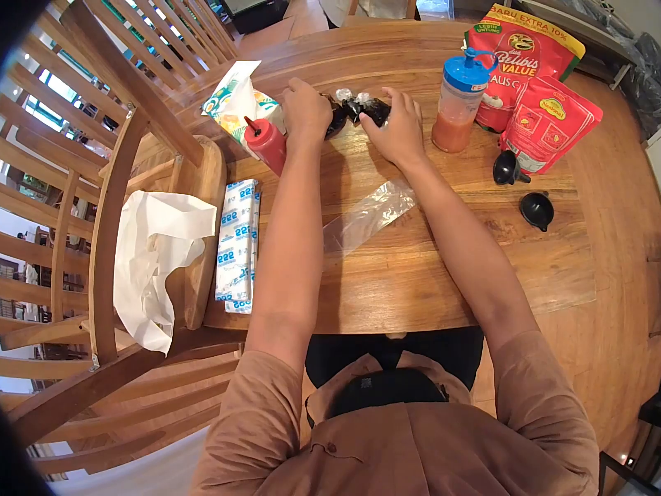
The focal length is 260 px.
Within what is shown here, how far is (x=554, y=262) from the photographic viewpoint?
0.298 meters

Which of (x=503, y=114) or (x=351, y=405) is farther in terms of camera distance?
(x=351, y=405)

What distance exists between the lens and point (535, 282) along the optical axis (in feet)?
1.001

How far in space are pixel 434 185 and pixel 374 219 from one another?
0.363 feet

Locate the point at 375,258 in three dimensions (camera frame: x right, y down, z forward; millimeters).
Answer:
(68, 16, 383)

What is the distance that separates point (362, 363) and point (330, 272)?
24.2 cm

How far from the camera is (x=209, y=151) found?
1.482ft

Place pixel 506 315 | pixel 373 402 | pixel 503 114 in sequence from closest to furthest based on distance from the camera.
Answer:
pixel 506 315 < pixel 503 114 < pixel 373 402

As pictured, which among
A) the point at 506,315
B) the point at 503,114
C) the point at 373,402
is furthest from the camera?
the point at 373,402

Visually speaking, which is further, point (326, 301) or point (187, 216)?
point (326, 301)

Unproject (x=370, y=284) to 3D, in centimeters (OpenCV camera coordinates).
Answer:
(5.9, 5.5, 37.8)

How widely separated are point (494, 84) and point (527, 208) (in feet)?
0.680

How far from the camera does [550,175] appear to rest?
0.322m

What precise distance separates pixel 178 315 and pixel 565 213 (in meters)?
0.716

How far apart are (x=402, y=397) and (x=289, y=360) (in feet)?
1.055

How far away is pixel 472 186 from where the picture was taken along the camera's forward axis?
0.363 metres

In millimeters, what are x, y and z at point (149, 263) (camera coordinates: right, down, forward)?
(-300, 27, 340)

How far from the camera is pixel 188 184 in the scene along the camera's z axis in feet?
1.398

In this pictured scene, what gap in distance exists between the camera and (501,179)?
34.4 centimetres

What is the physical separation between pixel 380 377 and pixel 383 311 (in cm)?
19.3

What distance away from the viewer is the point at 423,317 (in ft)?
1.140

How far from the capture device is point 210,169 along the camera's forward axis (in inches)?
17.34

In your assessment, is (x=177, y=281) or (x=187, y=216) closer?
(x=187, y=216)
